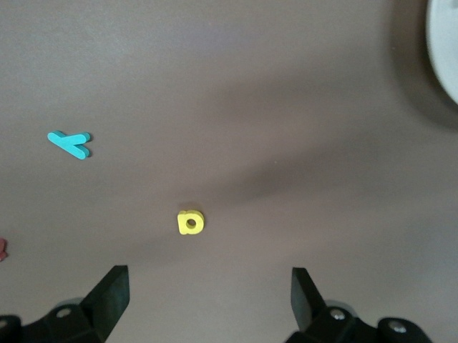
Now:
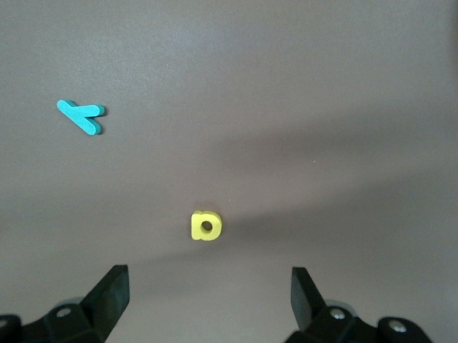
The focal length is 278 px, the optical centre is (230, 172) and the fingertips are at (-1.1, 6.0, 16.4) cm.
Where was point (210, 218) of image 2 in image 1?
[193, 216]
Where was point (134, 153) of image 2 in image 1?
[121, 170]
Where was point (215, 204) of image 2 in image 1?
[196, 204]
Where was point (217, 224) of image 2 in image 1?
[199, 220]
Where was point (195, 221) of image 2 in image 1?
[180, 220]
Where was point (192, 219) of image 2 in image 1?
[178, 218]
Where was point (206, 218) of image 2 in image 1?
[190, 216]
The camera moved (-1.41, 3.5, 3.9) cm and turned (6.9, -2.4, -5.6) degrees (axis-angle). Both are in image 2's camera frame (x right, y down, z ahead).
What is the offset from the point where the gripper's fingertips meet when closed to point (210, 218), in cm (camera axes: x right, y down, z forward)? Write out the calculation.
In image 1: (193, 216)
Lens distortion: small
With the camera's turn undone = (193, 216) rotated by (-6.9, 2.4, 5.6) degrees = (198, 247)
Parallax in y = 247 - 218 = 29 px
Pixels from centre = 247 - 172 = 75 px
Depth = (focal length × move down - pixels from centre × move ahead) / parallax = (278 × 3.5 - 75 × 3.9) / 29 = (973 - 292.5) / 29 = 680.5 / 29 = 23.5 cm
Right of the camera = (x - centre x) × depth / focal length = (210 - 230) × 23.5 / 278 = -1.7 cm
Down from the camera = (y - centre y) × depth / focal length = (218 - 172) × 23.5 / 278 = 3.9 cm
Offset = (right, down, depth) - fingertips = (-1.7, 3.9, 23.5) - (-1.1, 6.0, 16.4) = (-0.6, -2.1, 7.1) cm
Between the fingers? no
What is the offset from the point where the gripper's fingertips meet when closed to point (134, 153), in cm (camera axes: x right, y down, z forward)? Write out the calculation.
In image 1: (121, 170)
Lens distortion: small
With the camera's turn undone = (121, 170) rotated by (-6.9, 2.4, 5.6) degrees = (133, 193)
Parallax in y = 193 - 153 = 40 px
Pixels from centre = 193 - 172 = 21 px
Depth = (focal length × move down - pixels from centre × move ahead) / parallax = (278 × 3.5 - 21 × 3.9) / 40 = (973 - 81.9) / 40 = 891.1 / 40 = 22.3 cm
Right of the camera = (x - centre x) × depth / focal length = (134 - 230) × 22.3 / 278 = -7.7 cm
Down from the camera = (y - centre y) × depth / focal length = (153 - 172) × 22.3 / 278 = -1.5 cm
Offset = (right, down, depth) - fingertips = (-7.7, -1.5, 22.3) - (-1.1, 6.0, 16.4) = (-6.6, -7.5, 5.9) cm
Between the fingers? no
